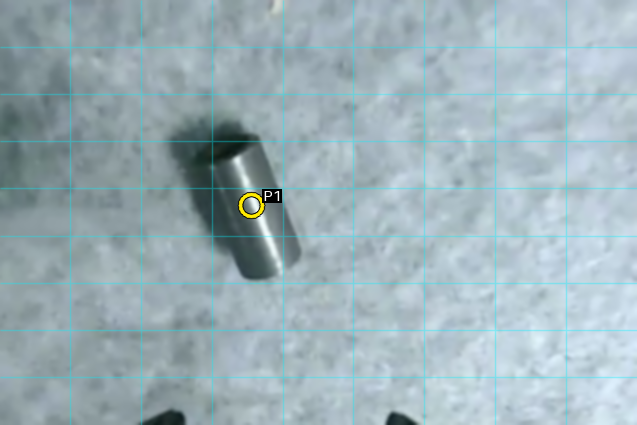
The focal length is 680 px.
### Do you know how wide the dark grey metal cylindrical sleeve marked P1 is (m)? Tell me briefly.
Just about 0.015 m.

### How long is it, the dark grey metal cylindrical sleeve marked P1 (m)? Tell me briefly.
around 0.037 m

